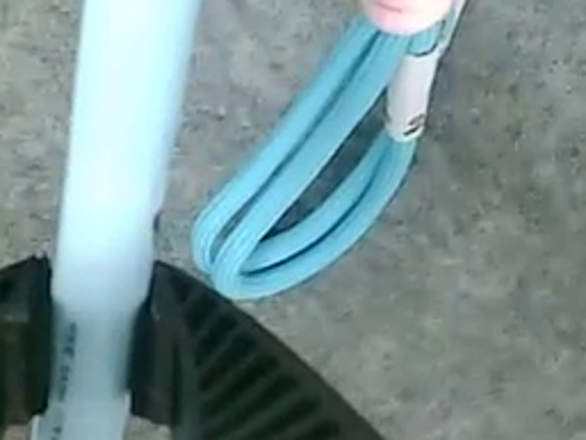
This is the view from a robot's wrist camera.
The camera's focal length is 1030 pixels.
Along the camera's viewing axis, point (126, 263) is 5 inches out.
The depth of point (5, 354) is 4 inches.
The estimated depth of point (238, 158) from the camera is 9 inches.
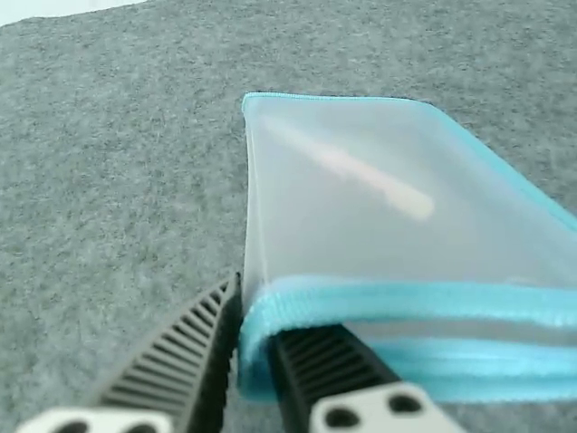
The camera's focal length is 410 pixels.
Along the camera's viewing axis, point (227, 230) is 8 inches out.
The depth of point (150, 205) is 9 inches.
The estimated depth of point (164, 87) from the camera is 11 inches.
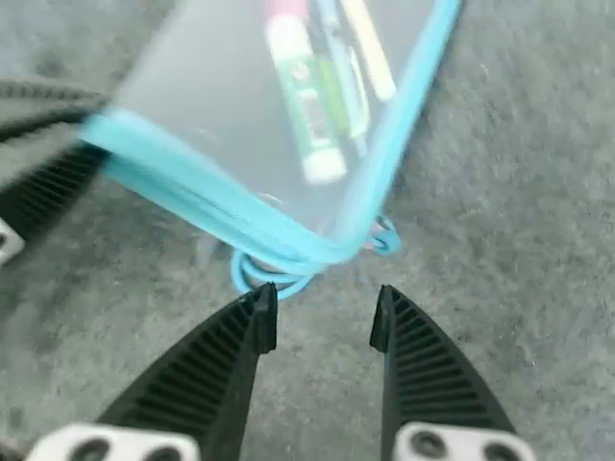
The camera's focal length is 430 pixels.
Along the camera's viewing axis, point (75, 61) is 10 inches out.
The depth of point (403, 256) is 11 inches.
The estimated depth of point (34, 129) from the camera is 7 inches.
